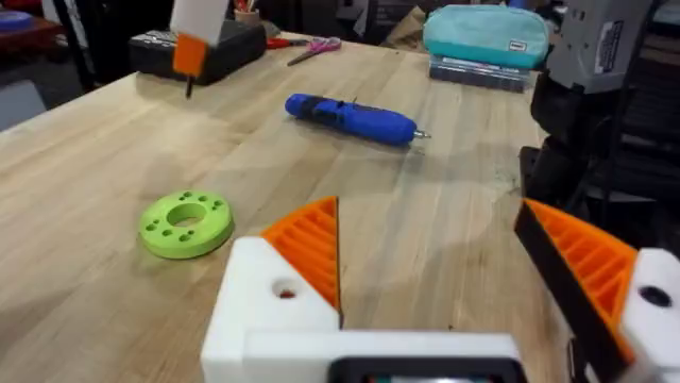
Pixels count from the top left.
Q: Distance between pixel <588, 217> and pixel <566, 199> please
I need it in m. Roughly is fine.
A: 0.03 meters
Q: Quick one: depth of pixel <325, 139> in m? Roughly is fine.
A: 0.57 meters
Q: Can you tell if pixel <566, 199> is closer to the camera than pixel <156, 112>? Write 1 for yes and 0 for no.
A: 1
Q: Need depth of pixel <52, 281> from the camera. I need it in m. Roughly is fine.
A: 0.35 meters
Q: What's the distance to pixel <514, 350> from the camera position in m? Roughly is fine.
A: 0.11 meters
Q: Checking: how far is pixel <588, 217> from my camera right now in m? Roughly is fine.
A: 0.43 meters
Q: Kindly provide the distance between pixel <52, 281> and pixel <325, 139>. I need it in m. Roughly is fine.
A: 0.37 meters
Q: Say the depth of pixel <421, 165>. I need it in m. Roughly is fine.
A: 0.53 meters
